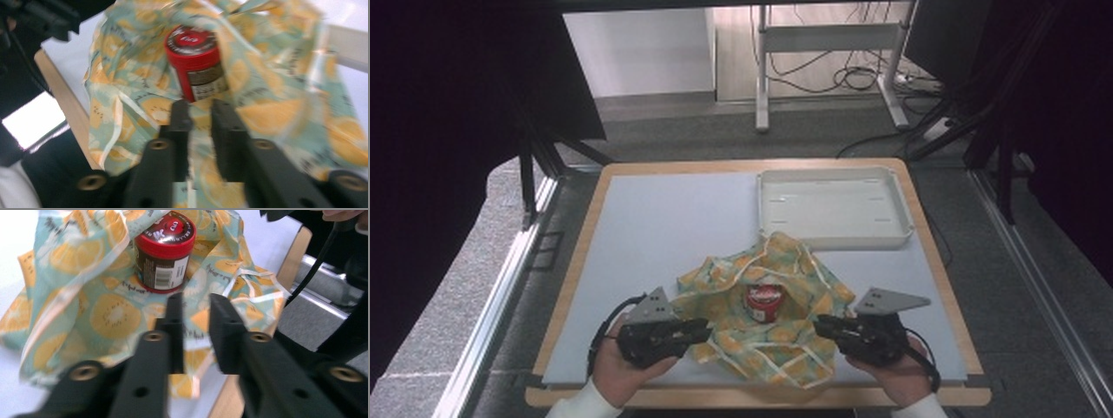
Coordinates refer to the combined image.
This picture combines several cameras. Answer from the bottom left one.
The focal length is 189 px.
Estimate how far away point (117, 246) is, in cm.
15.2
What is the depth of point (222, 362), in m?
0.089
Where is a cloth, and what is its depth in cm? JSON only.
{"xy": [109, 314], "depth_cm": 18.3}
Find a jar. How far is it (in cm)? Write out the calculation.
Position in the image: (163, 253)
Edges: (134, 243), (189, 258)
Span in pixels = √((189 − 134)² + (258 − 243)²) = 57 px
True span ≈ 5.8 cm
Distance = focal length × true span ÷ span in pixels = 189 × 5.8 ÷ 57 = 19.2 cm
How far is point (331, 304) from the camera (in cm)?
121.6
